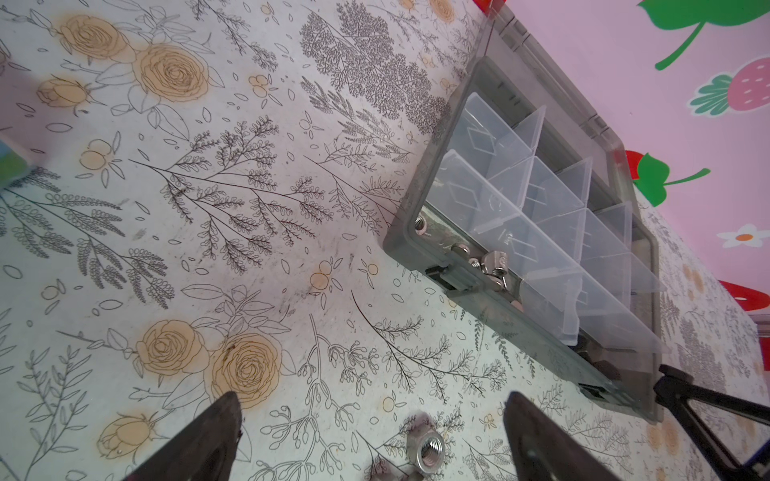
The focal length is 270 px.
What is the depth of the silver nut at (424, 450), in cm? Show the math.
Real size: about 2.6 cm
Edge pixels: (412, 463), (440, 434)
Apparent size = sqrt((440 - 412)^2 + (463 - 434)^2) = 40 px
Distance from the camera = focal length * real size / apparent size = 270 * 2.6 / 40 = 17.6 cm
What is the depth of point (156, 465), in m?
0.064
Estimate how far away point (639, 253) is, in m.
0.326
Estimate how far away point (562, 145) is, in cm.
28.1
